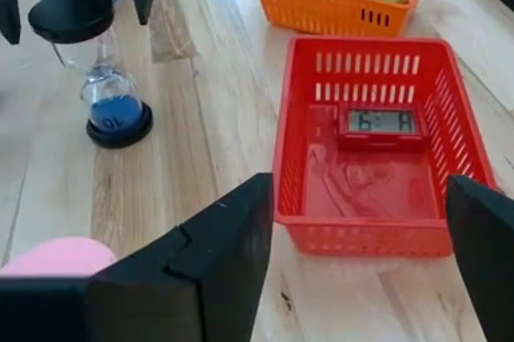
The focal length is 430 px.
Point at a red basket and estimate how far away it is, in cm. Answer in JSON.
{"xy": [359, 198], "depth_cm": 27.8}
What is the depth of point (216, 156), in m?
0.303
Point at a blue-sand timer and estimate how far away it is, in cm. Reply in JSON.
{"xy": [71, 16], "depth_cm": 24.4}
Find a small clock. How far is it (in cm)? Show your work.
Position in the image: (386, 127)
Edge pixels: (339, 125), (424, 128)
Span in the image = sqrt((424 - 339)^2 + (128 - 125)^2) = 85 px
Actual span ≈ 6.0 cm
Distance = focal length * actual span / span in the image = 430 * 6.0 / 85 = 30.4 cm
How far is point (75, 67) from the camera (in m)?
0.264
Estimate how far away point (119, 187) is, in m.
0.283
